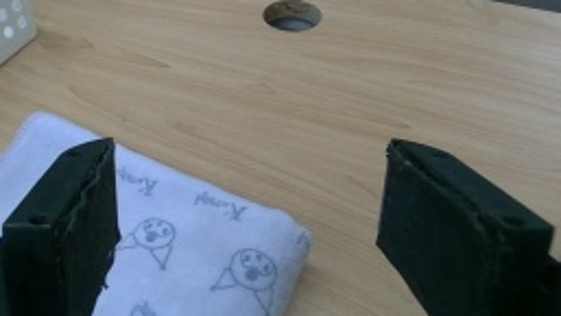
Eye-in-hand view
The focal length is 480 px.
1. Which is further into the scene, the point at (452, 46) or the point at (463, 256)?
The point at (452, 46)
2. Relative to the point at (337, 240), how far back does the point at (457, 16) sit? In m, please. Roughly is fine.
0.15 m
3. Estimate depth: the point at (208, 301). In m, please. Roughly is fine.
0.20 m
